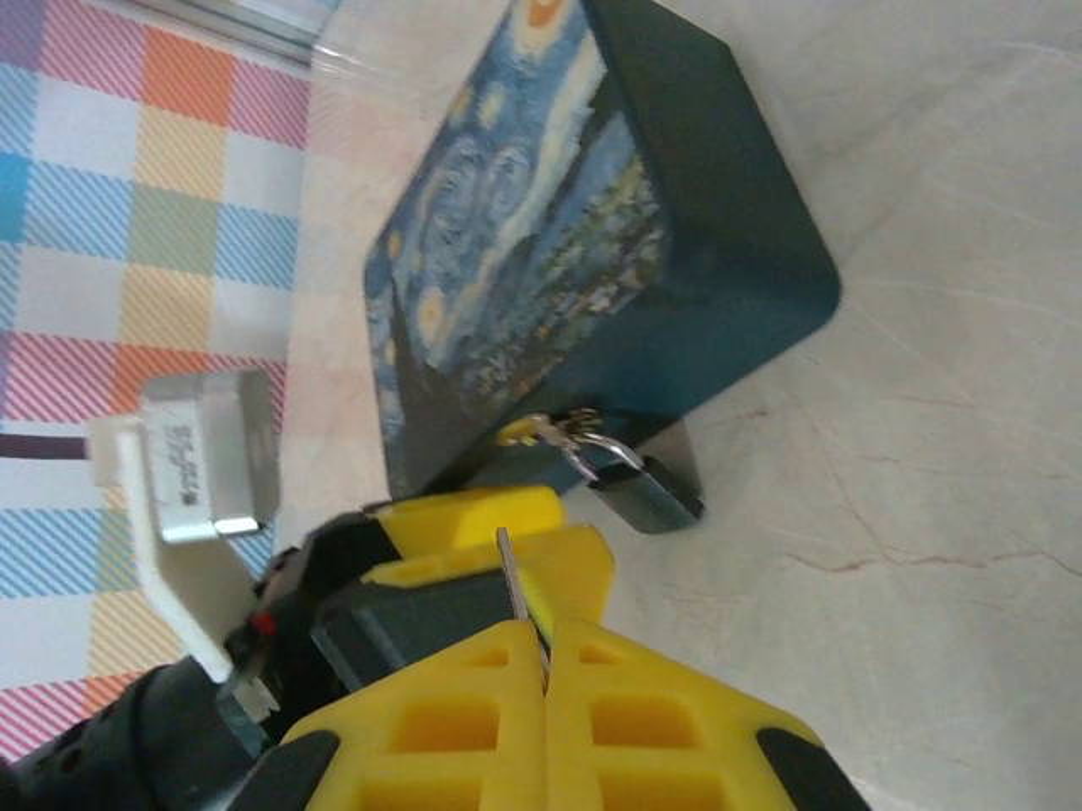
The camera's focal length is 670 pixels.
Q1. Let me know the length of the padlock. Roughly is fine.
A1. Roughly 5 cm at its longest.

